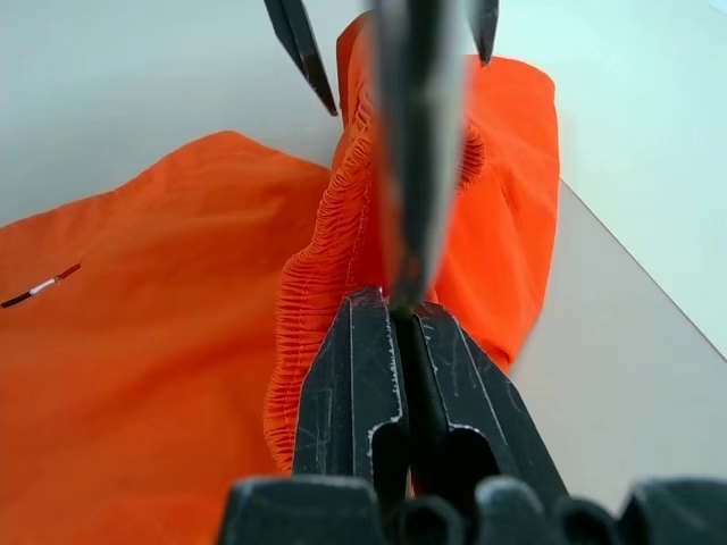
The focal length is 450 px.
pixel column 490, row 379/the gathered waistband at column 323, row 262 farther from lens:
the gathered waistband at column 323, row 262
pixel column 364, row 296 depth (from camera):
0.082 m
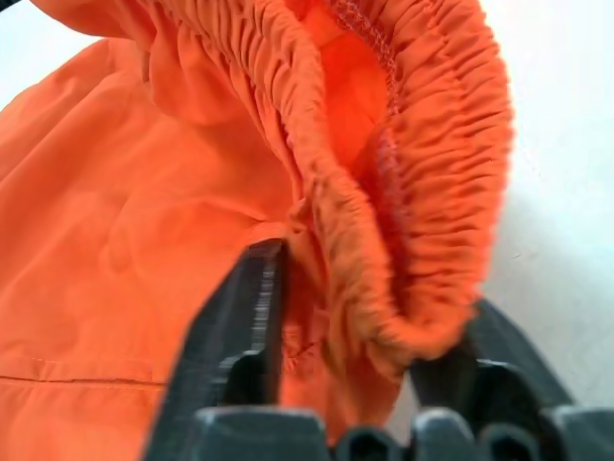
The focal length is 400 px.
the gathered elastic at column 395, row 190/pixel column 96, row 298 farther from lens:
pixel column 96, row 298
pixel column 141, row 254 depth (from camera):
0.161 m
